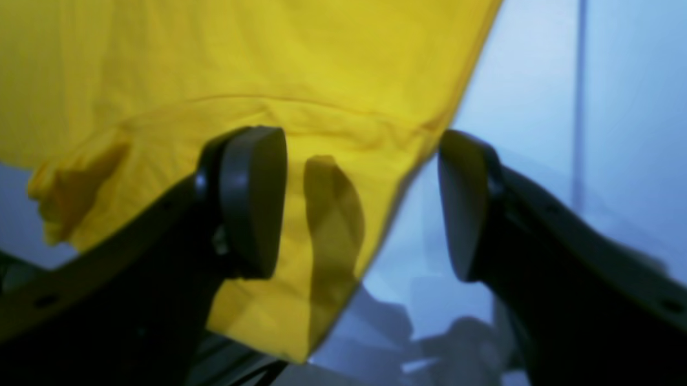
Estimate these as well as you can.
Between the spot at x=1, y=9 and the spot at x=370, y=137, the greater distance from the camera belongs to the spot at x=1, y=9.
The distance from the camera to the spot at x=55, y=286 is 5.8 centimetres.
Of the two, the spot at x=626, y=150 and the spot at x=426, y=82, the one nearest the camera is the spot at x=626, y=150.
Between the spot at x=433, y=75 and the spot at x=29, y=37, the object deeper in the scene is the spot at x=29, y=37.
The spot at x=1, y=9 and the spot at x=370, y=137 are 33.0 centimetres apart.
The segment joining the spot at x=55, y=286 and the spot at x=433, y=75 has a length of 10.9 centimetres.
